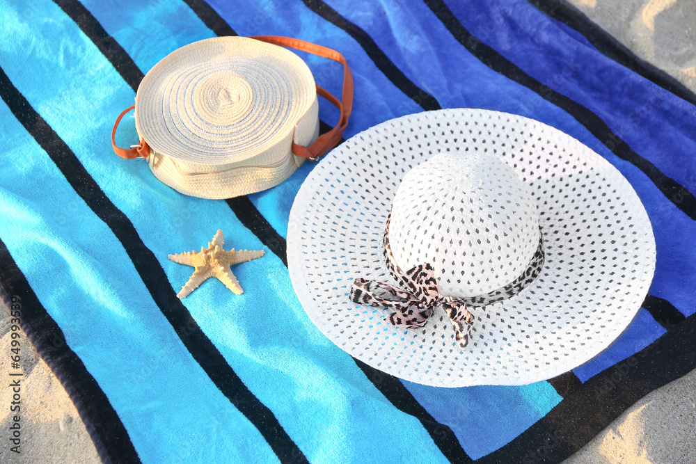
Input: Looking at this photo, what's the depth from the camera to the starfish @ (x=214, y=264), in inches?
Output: 41.5
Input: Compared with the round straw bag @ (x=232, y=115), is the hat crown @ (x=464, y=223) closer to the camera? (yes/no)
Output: yes
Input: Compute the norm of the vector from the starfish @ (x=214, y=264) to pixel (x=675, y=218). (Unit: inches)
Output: 24.6
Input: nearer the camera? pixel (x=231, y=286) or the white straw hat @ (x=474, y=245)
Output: white straw hat @ (x=474, y=245)
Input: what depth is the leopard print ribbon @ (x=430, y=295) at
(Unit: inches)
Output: 33.8
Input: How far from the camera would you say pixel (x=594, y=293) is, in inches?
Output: 34.9
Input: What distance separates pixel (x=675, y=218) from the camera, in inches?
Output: 42.6
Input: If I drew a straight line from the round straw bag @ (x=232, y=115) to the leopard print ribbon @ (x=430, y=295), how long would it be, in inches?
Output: 16.8
